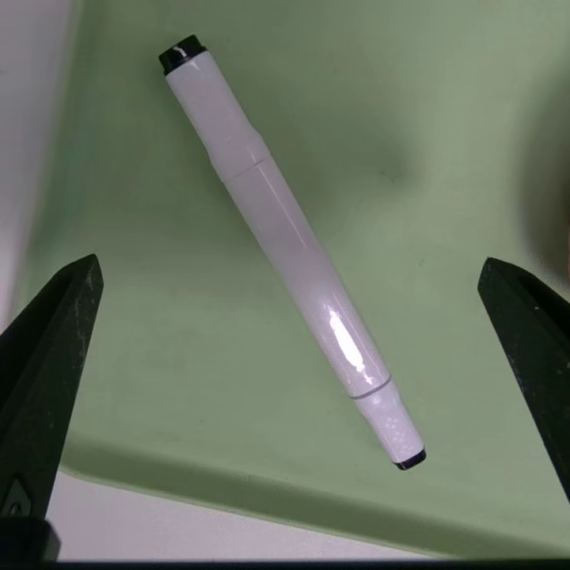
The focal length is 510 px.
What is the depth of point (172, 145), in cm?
14.8
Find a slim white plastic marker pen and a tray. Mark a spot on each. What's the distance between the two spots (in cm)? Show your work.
Slim white plastic marker pen: at (245, 165), depth ≈ 14.0 cm
Tray: at (442, 112), depth ≈ 14.8 cm
Difference across the image ≈ 6.0 cm
Depth difference = 14.8 - 14.0 = 0.8 cm
Total distance = √(difference across the image² + depth difference²) = √(6.0² + 0.8²) = 6.1 cm
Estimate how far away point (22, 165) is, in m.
0.150
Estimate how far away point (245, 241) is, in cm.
15.9
